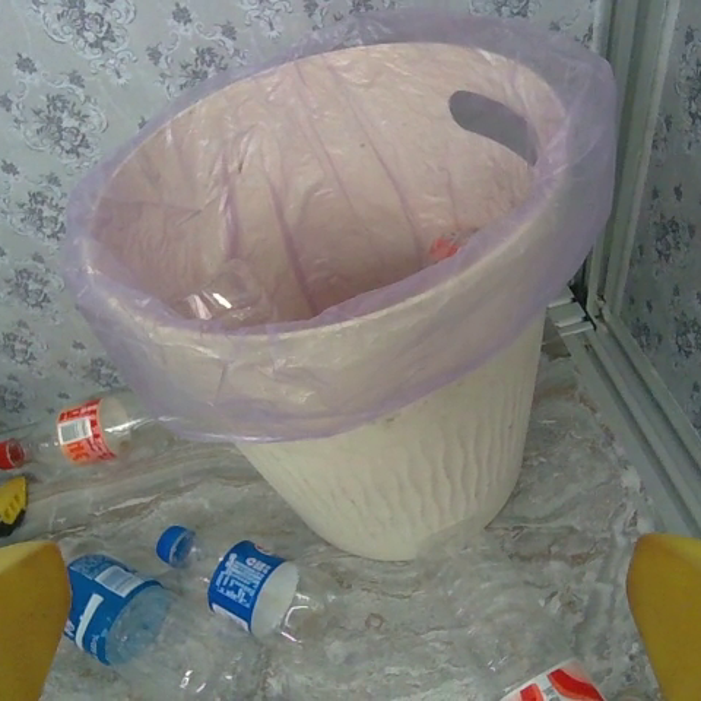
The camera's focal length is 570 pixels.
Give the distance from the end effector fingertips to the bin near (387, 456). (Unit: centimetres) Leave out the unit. 21.7
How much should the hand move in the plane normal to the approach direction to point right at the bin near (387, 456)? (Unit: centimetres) right by 2.3, then down by 11.1
